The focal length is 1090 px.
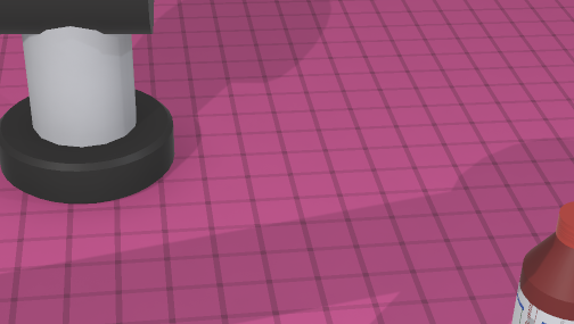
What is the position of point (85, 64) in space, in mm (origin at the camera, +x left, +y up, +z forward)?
(142, 69, 779)

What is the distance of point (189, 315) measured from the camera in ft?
2.310

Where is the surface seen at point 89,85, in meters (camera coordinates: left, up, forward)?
(0.141, 0.054, 0.789)

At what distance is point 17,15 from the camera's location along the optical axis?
2.451 feet

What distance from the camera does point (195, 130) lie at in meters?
0.908

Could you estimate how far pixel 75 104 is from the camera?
79.4 cm

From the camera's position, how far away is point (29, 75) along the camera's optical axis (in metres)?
0.806

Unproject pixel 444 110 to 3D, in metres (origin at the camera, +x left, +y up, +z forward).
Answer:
(-0.138, 0.045, 0.947)

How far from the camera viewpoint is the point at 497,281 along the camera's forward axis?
0.741m

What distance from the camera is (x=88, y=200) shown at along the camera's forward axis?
80.5 cm

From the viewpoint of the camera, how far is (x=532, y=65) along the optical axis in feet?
3.374

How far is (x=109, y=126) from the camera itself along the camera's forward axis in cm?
81.3
